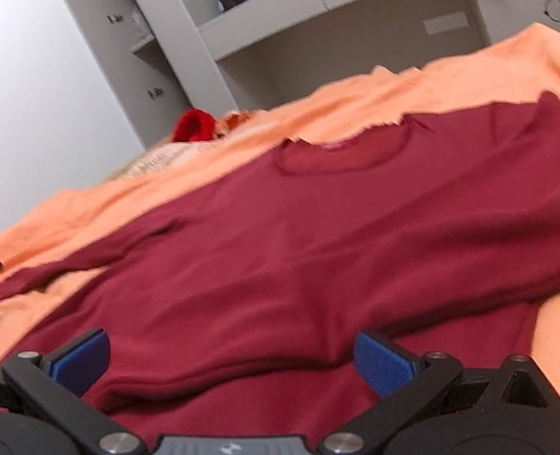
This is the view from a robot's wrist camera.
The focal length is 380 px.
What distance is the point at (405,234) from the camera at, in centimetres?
Depth: 19.9 centimetres.

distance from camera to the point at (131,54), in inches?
The depth is 83.8 inches.

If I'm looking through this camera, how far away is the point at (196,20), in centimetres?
That's 186.3 centimetres.

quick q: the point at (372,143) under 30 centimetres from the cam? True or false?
False

